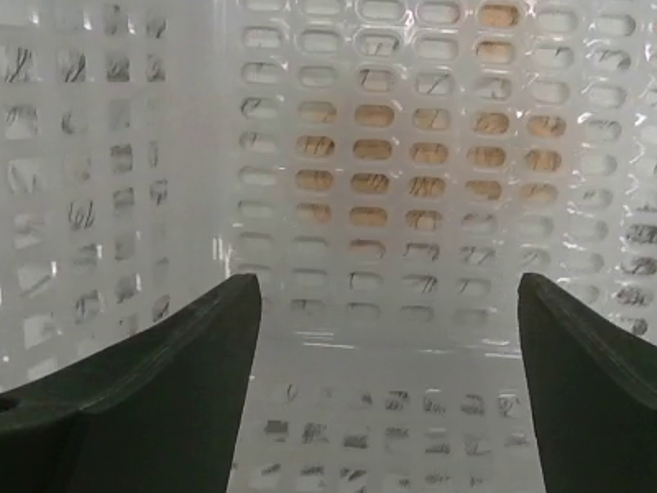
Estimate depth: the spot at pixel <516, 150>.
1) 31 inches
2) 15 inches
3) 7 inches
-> 3) 7 inches
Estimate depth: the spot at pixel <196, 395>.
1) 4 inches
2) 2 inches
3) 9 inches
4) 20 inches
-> 1) 4 inches
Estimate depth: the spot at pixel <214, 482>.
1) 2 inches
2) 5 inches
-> 2) 5 inches
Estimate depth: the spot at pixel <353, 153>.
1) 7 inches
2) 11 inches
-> 1) 7 inches
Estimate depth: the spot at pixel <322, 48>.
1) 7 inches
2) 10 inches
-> 1) 7 inches
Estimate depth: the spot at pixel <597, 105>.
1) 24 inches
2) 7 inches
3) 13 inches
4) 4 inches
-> 2) 7 inches
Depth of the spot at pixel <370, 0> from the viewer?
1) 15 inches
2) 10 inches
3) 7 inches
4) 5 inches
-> 3) 7 inches
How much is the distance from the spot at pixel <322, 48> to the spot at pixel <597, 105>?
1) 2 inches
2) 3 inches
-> 2) 3 inches
